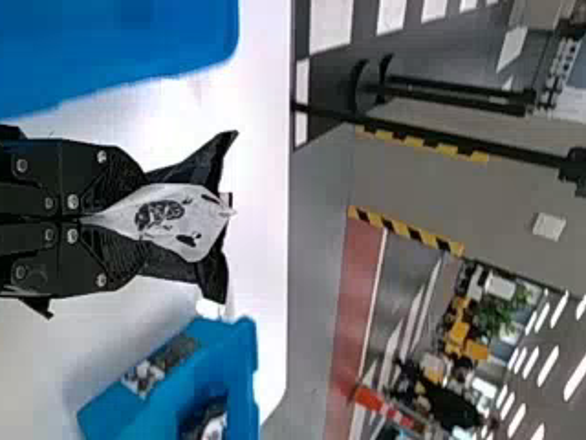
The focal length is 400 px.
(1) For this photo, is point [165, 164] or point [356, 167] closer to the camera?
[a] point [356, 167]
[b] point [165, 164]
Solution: [b]
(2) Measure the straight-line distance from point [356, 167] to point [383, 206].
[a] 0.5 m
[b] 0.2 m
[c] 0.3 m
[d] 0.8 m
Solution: [c]
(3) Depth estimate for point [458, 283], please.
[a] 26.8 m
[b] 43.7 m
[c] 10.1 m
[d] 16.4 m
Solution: [c]
